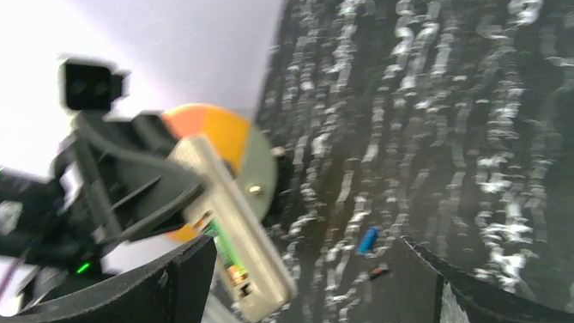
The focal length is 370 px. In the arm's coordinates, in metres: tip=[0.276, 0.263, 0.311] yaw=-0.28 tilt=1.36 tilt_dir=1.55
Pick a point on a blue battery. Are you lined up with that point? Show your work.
Blue battery: at (369, 239)
Going straight down, the gripper lands at: (563, 294)
Error right in the image ≈ -0.217 m
Error up in the image ≈ 0.094 m
Image right, in the arm's axes = (cos(yaw), sin(yaw)) = (cos(-0.28), sin(-0.28)) = (0.961, -0.276)
Image up, in the arm's axes = (-sin(yaw), cos(yaw)) = (0.276, 0.961)
Move = error right × image right + error up × image up = -0.217 × (0.961, -0.276) + 0.094 × (0.276, 0.961) = (-0.183, 0.150) m
New position = tip + move = (0.276, 0.263) + (-0.183, 0.150) = (0.093, 0.413) m
Distance to move = √((-0.183)² + 0.150²) = 0.237 m
Lined up (within 0.02 m)? 0.237 ≥ 0.02, so no
